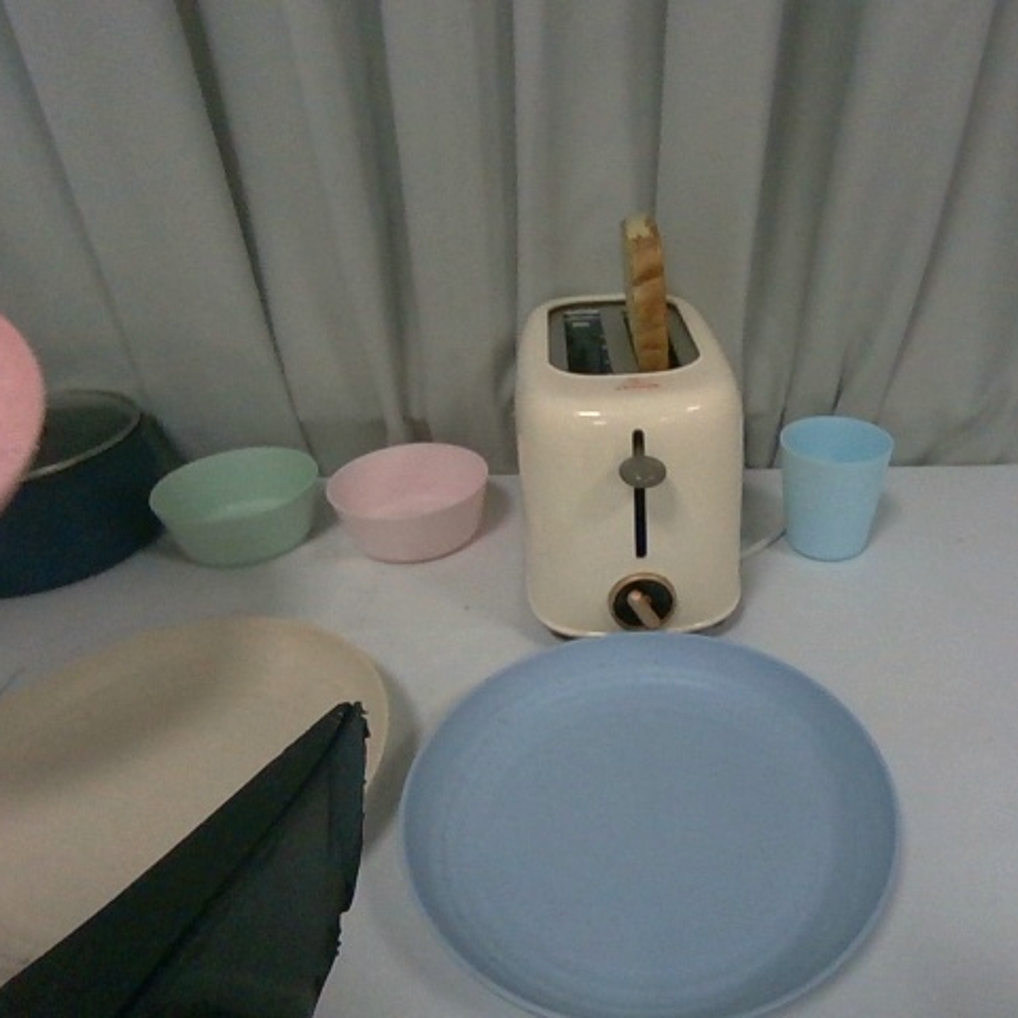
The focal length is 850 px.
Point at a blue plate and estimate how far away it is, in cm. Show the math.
Pixel: (652, 815)
Opposite edges: (404, 826), (898, 826)
Size in the image = 898 - 404 = 494 px
Physical size ~ 21.8 cm
Distance from the camera = focal length * physical size / size in the image = 850 * 21.8 / 494 = 37.5 cm
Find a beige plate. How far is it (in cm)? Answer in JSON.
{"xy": [119, 775], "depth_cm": 42.6}
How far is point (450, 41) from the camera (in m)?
0.510
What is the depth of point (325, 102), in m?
0.521
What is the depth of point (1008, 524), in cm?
62.2
